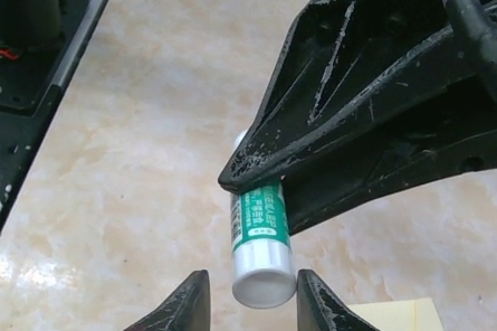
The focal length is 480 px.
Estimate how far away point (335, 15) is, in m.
0.18
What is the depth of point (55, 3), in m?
0.45
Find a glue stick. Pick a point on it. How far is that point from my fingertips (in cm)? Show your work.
Where the fingertips would meet: pixel (254, 283), depth ≈ 14.9 cm
Glue stick: pixel (265, 274), depth ≈ 14.0 cm
Forward = object depth - fingertip depth = 14.0 - 14.9 = -0.9 cm
Right of the fingertips ≈ 0.3 cm
Down from the fingertips ≈ -0.4 cm
Total distance = √(forward² + right² + down²) = √((-0.9)² + 0.3² + (-0.4)²) = 1.0 cm
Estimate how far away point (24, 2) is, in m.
0.42
